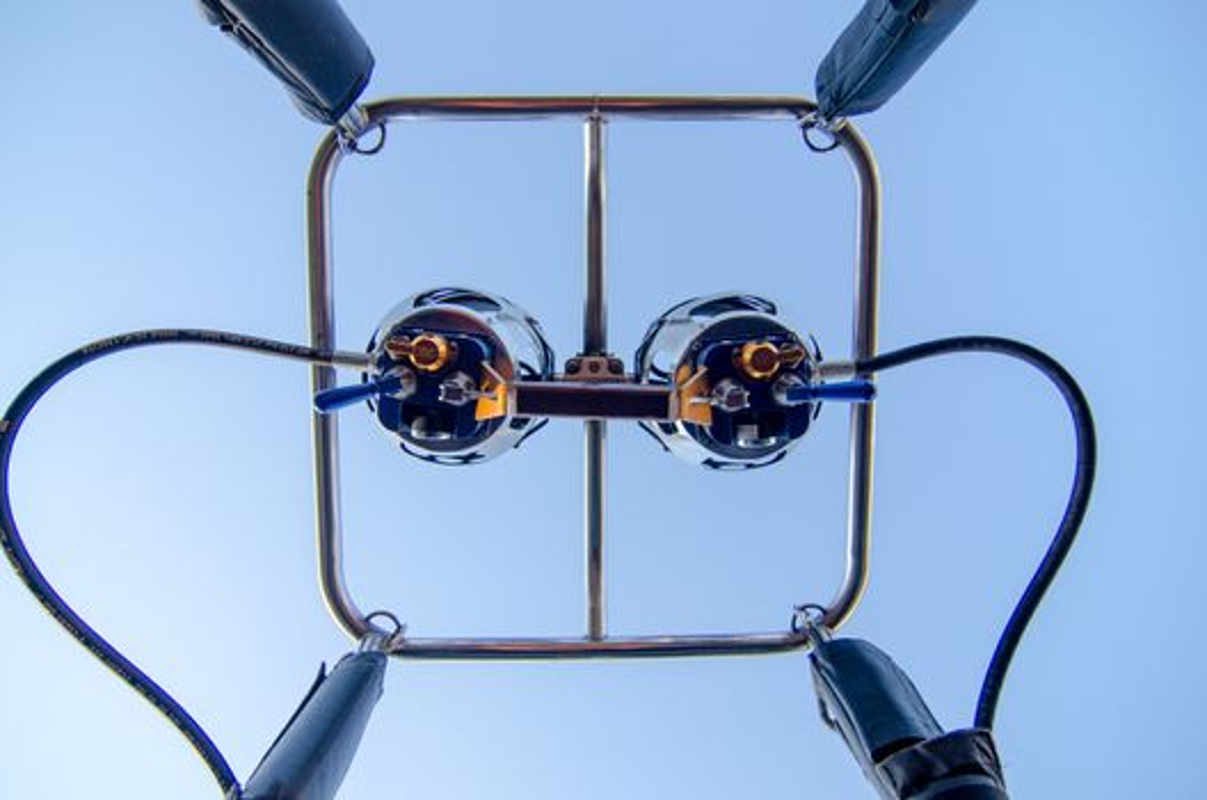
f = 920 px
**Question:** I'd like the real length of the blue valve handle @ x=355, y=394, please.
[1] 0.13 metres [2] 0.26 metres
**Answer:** 1

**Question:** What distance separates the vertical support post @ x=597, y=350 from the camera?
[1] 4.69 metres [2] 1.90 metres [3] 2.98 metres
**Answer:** 2

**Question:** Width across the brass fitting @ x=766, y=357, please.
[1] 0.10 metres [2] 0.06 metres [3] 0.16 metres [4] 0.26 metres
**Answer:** 2

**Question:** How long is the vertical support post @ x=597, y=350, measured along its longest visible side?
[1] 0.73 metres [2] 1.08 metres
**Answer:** 2

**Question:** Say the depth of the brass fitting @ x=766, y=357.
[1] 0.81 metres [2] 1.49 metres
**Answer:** 2

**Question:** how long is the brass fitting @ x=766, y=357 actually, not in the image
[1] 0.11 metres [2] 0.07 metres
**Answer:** 1

